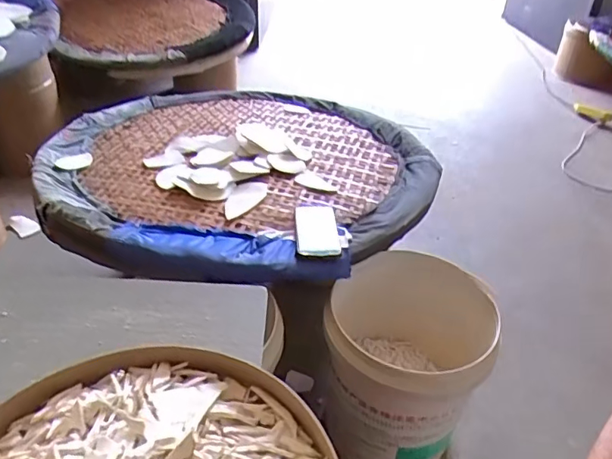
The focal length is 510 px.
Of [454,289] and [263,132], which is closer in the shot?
[454,289]

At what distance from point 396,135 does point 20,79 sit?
1.219 meters

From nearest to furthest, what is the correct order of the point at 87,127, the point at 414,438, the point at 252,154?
the point at 414,438 < the point at 252,154 < the point at 87,127

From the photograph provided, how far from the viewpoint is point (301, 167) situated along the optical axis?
111.7 cm

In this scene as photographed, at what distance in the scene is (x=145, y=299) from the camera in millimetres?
594

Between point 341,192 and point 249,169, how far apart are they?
0.204m

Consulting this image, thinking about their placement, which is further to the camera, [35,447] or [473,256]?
[473,256]

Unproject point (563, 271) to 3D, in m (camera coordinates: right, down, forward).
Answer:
(0.727, 0.119, 1.446)

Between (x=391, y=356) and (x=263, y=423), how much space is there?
2.109 feet

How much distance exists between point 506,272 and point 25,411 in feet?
4.245

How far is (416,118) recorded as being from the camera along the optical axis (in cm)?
176.5

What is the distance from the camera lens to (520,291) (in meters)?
1.439

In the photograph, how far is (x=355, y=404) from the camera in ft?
2.836

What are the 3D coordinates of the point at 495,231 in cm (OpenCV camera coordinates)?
(54.7, 0.5, 147.4)

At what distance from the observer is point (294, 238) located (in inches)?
36.07

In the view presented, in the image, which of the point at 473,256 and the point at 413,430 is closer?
the point at 413,430

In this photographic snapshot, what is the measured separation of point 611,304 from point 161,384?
4.439 ft

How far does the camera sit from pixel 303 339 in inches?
42.23

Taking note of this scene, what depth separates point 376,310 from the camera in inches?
40.61

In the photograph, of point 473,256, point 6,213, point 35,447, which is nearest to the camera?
point 35,447

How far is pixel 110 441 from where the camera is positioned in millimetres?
390

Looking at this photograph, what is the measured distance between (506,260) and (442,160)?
382 millimetres

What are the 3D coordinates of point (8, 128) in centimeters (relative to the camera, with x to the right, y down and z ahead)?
(-97.6, -33.2, 167.8)
